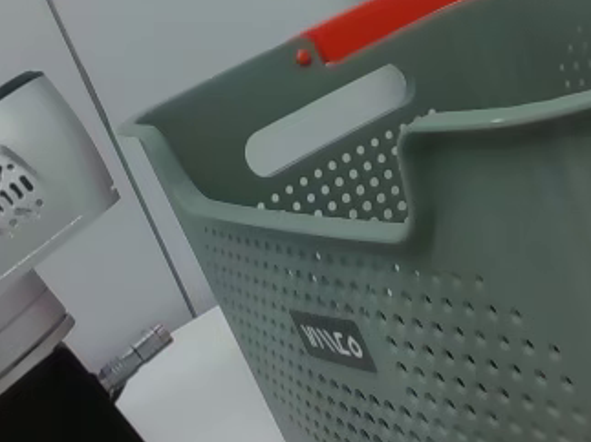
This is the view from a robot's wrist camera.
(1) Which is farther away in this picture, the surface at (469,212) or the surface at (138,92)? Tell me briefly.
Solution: The surface at (138,92) lies farther out.
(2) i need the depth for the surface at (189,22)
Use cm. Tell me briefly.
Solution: Depth: 84 centimeters.
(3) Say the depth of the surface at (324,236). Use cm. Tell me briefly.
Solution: The depth is 38 centimeters.
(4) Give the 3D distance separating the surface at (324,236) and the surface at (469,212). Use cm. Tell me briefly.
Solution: 8 centimeters
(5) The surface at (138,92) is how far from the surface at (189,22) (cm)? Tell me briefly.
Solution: I get 7 centimeters.
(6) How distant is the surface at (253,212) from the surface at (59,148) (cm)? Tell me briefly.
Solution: Approximately 12 centimeters.
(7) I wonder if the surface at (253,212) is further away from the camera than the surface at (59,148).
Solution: yes
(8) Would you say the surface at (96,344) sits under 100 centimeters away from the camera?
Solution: yes
